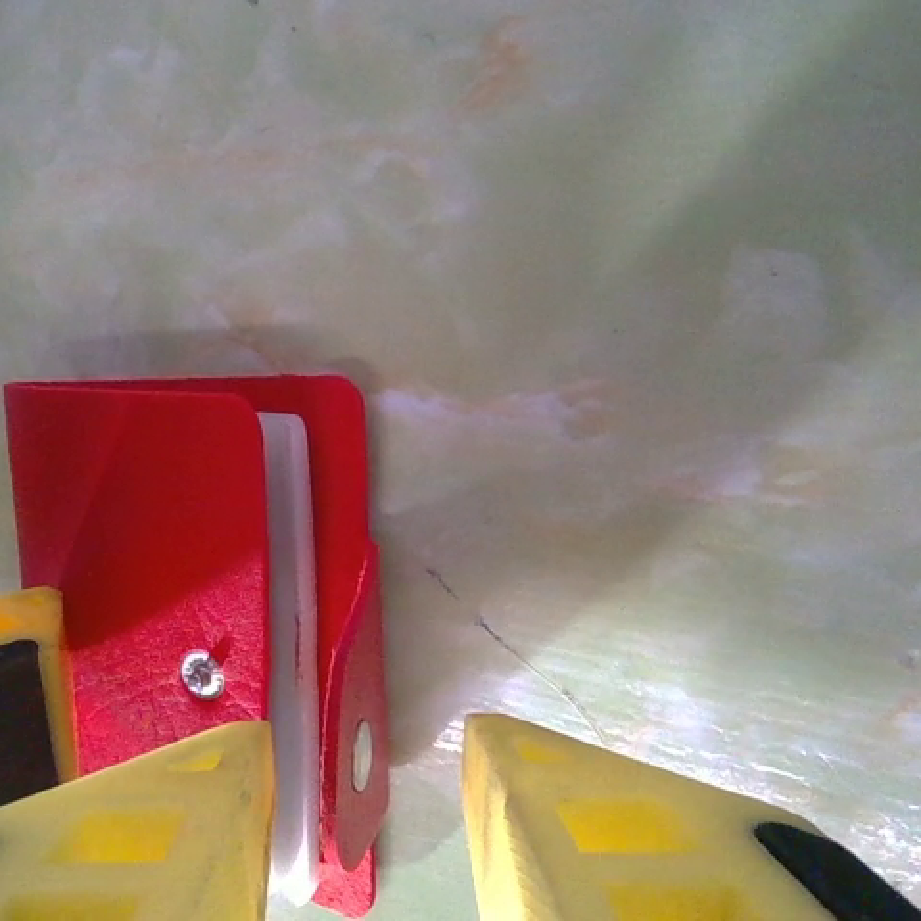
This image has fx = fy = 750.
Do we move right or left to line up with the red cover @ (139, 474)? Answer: left
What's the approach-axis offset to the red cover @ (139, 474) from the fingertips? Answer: 58 millimeters
